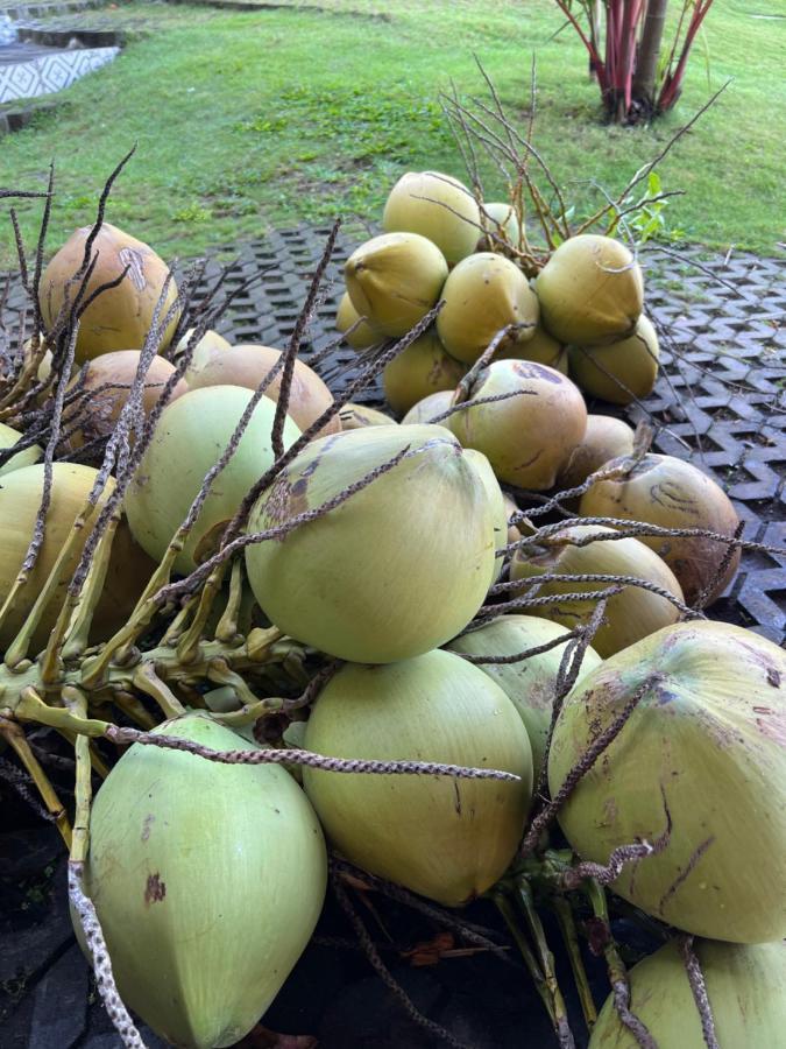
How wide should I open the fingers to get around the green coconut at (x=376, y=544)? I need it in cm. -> 18.3
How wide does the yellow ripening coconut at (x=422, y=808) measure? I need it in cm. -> 17.6
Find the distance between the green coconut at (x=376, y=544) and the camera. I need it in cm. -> 97.0
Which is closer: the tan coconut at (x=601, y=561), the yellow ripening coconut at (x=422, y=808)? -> yellow ripening coconut
